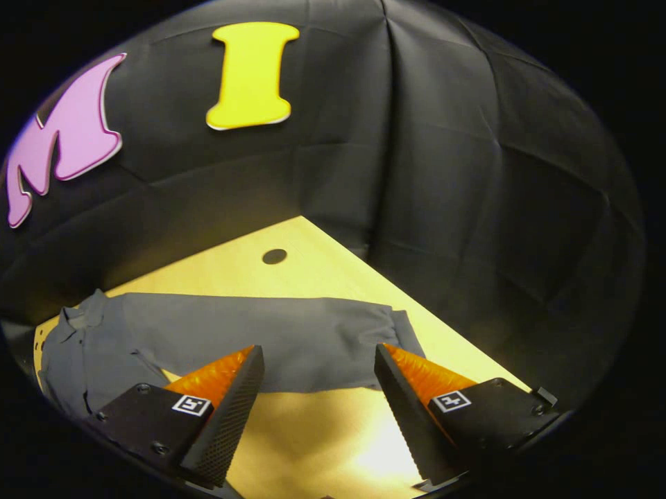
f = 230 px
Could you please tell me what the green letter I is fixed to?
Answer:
The letter I is yellow, on black fabric.
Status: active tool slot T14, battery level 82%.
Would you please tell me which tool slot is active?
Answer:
The active tool slot is T14.
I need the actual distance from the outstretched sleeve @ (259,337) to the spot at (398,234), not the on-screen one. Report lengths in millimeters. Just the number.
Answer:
458
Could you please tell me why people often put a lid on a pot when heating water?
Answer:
A lid keeps heat in, so the water boils faster.
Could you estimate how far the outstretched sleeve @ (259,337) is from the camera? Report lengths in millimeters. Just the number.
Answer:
289
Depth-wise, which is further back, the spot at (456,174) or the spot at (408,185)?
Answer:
spot at (408,185)
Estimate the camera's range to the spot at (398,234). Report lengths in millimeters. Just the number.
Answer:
591
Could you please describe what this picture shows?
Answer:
A fisheye view from a gripper with two dark fingers shows a dark grey garment with a collar and an outstretched sleeve on a pale yellowish table, with black fabric and large colourful letters behind it.
